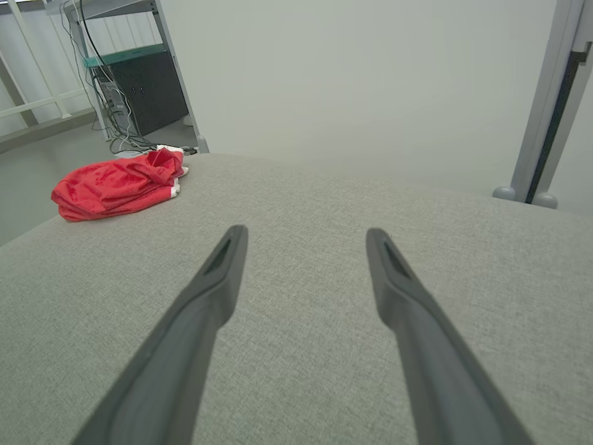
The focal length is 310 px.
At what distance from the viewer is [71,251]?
1.207 ft

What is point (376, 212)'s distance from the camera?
34.5 centimetres

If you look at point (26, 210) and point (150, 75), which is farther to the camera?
point (150, 75)

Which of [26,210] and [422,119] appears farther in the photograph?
[26,210]

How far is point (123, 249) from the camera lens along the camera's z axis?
0.348 m

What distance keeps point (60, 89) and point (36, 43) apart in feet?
1.257

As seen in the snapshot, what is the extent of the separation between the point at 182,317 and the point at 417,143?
2.198ft

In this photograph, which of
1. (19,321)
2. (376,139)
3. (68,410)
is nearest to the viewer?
(68,410)

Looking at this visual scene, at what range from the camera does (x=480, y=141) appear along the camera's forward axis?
1.853ft

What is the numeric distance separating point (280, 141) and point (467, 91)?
506 millimetres

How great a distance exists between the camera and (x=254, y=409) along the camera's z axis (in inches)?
7.34

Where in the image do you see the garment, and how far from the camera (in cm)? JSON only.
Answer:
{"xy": [117, 182], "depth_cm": 41.6}

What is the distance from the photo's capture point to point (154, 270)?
30.8 centimetres

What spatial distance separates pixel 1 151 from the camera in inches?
95.16

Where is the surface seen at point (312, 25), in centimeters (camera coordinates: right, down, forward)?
(3.5, -43.4, 64.7)

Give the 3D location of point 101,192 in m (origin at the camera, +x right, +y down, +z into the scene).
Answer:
(-0.256, -0.040, 0.401)

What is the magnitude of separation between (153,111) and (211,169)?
1.965m

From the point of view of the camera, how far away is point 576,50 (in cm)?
42.3
